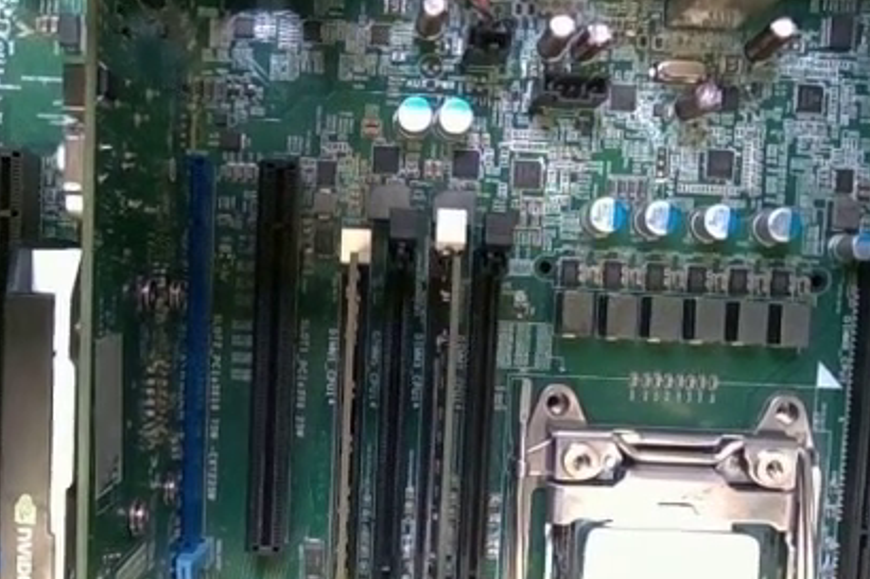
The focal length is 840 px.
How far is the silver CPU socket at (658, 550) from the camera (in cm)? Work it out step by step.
Physical size: about 6.6 cm
Edge pixels: (549, 546), (818, 558)
Size in the image = sqrt((818 - 549)^2 + (558 - 546)^2) = 269 px
Depth = focal length * physical size / size in the image = 840 * 6.6 / 269 = 20.6 cm
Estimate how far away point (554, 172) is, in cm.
19.8
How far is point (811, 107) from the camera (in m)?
0.20
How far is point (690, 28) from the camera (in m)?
0.20
